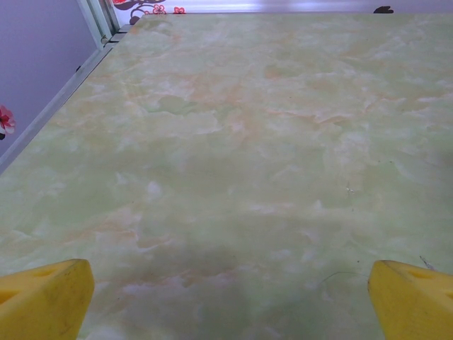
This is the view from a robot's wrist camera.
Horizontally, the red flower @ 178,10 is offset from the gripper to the left.
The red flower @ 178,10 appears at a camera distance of 41.5 centimetres.
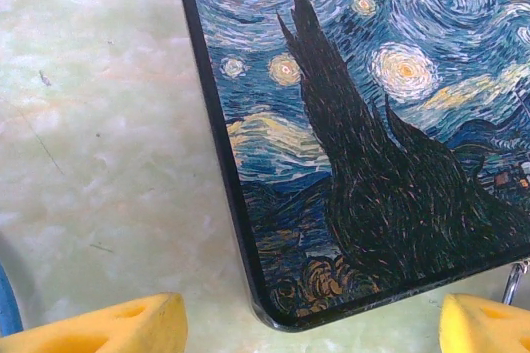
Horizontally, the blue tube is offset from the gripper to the left.
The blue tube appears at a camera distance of 17.9 centimetres.
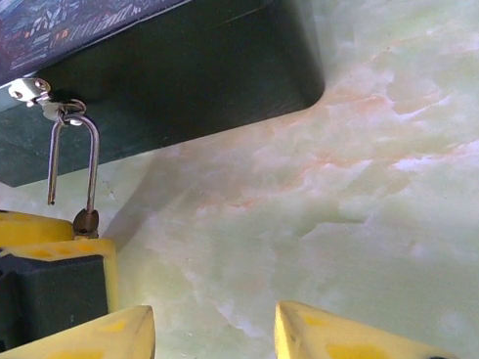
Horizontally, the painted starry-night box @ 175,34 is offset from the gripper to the left.
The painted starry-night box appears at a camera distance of 14.8 centimetres.
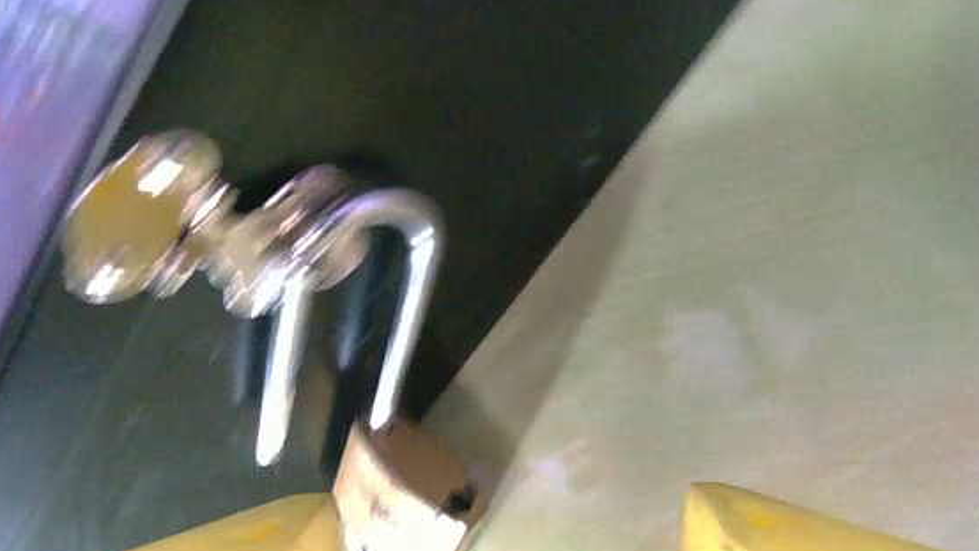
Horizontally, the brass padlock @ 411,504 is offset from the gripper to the left.
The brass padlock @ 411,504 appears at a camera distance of 12.4 centimetres.
